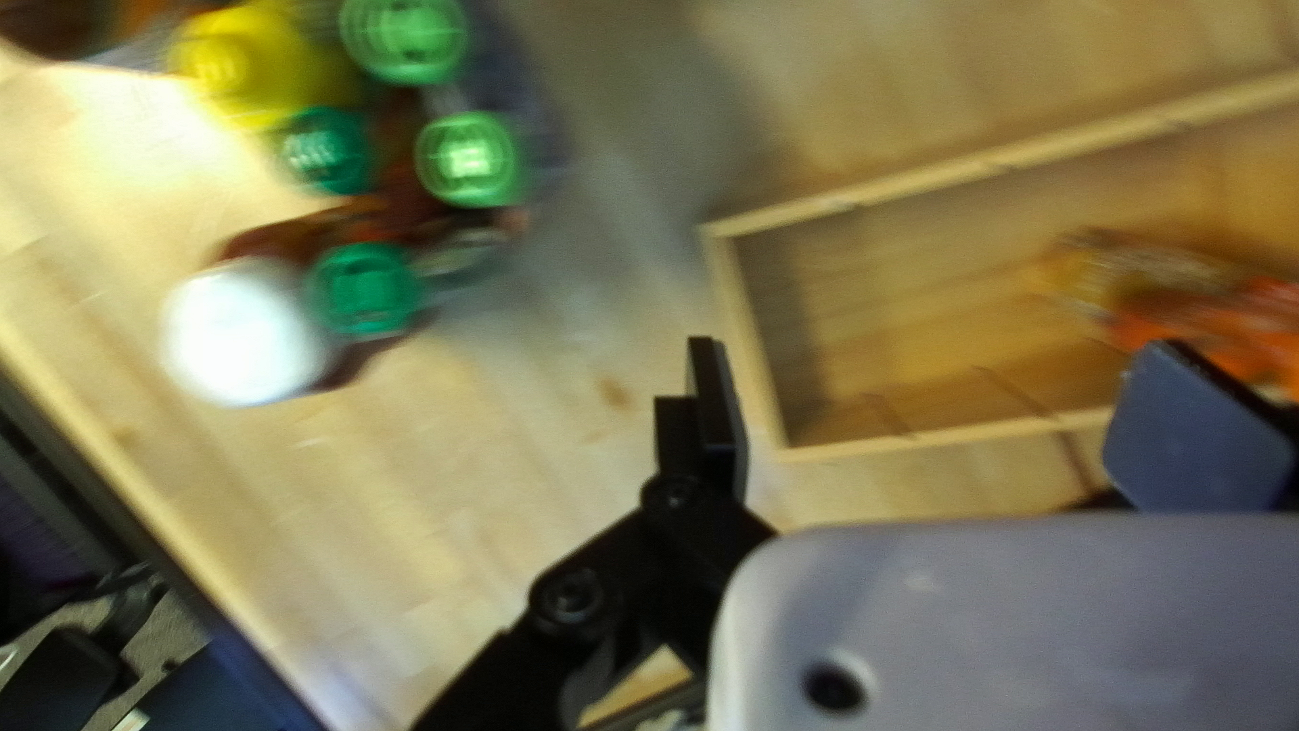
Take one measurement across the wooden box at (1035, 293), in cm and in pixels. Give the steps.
Actual span ≈ 13.1 cm
Edge pixels: (998, 148), (1071, 428)
Span in the image = sqrt((1071 - 998)^2 + (428 - 148)^2) = 289 px
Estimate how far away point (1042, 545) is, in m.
0.087
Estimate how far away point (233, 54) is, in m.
0.223
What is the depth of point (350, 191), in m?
0.244
